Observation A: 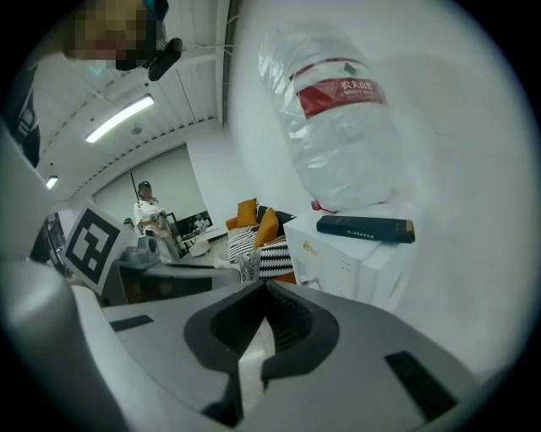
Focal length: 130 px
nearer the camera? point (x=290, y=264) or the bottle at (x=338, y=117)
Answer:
bottle at (x=338, y=117)
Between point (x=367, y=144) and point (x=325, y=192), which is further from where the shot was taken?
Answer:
point (x=325, y=192)
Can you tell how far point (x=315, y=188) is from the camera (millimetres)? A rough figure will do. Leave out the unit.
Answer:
262
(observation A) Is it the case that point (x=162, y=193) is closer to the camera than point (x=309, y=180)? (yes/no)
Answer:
No.
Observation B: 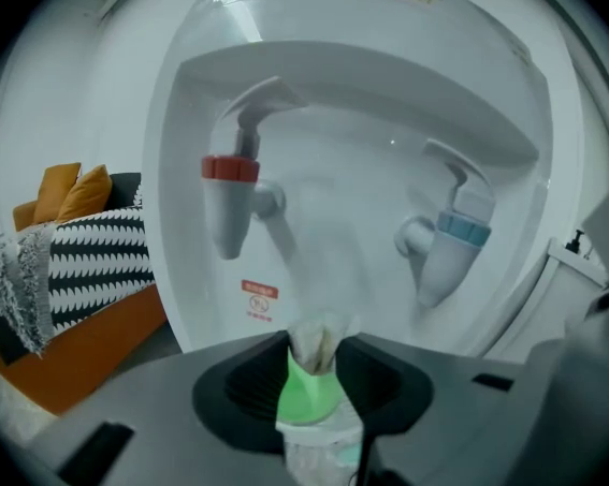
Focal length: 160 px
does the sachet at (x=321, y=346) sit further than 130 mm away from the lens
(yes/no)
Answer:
No.
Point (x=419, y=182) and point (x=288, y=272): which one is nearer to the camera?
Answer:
point (x=419, y=182)
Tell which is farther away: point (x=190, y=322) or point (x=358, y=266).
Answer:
point (x=190, y=322)
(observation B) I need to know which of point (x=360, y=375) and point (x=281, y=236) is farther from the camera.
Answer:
point (x=281, y=236)
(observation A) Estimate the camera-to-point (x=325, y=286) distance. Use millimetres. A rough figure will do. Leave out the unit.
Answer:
267
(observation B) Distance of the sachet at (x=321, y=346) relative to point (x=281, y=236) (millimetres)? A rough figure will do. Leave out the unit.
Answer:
80
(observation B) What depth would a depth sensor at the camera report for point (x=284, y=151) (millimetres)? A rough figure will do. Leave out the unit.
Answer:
103
